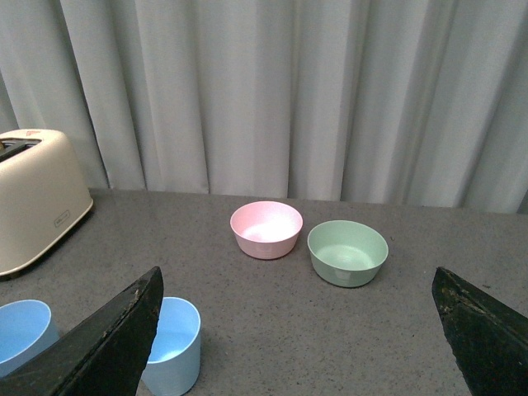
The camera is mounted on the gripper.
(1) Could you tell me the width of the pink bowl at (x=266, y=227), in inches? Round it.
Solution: 4 inches
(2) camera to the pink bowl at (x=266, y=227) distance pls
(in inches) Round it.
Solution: 23 inches
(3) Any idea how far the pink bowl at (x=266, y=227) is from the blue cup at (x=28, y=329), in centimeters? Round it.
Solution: 37 centimeters
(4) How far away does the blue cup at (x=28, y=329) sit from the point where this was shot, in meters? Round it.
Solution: 0.36 meters
